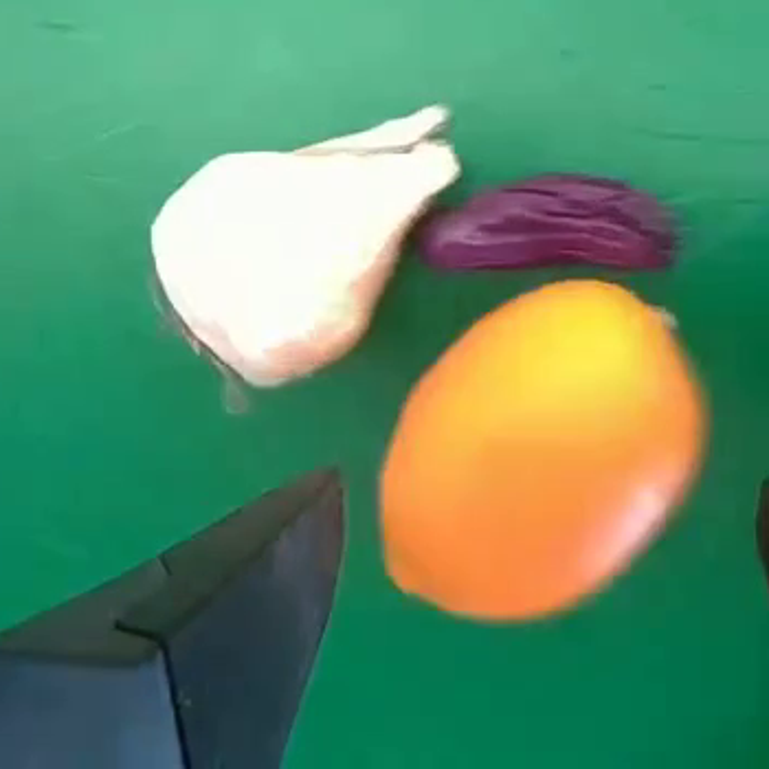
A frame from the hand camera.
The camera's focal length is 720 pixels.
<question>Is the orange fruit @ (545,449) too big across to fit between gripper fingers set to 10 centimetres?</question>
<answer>no</answer>
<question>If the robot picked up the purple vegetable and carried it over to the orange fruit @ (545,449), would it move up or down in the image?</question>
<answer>down</answer>
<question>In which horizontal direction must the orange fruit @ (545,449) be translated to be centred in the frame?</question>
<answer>left</answer>
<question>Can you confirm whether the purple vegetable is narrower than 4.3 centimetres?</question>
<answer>yes</answer>
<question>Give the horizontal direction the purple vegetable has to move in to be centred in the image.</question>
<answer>left</answer>
